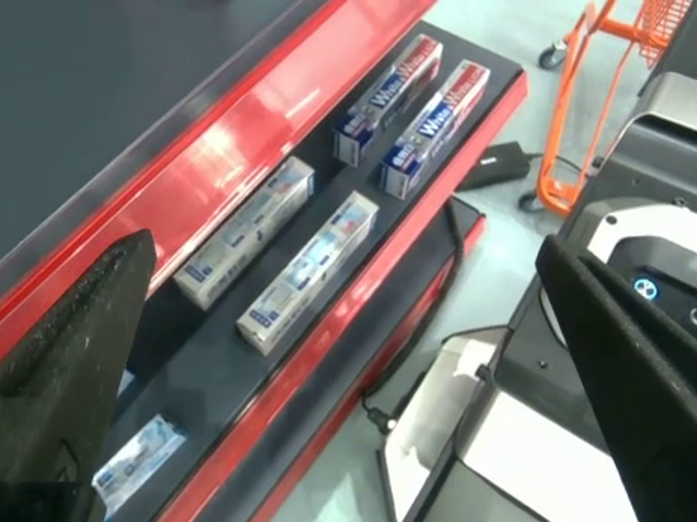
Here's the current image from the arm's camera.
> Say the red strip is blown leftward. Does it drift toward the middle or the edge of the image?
the edge
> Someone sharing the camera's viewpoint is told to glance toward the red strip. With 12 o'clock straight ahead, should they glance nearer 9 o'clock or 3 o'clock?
9 o'clock
